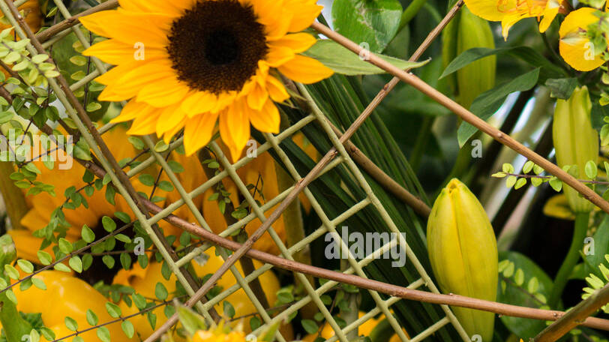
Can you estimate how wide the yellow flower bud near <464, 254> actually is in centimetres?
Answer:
3 centimetres
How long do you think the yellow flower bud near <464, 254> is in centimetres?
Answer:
8 centimetres
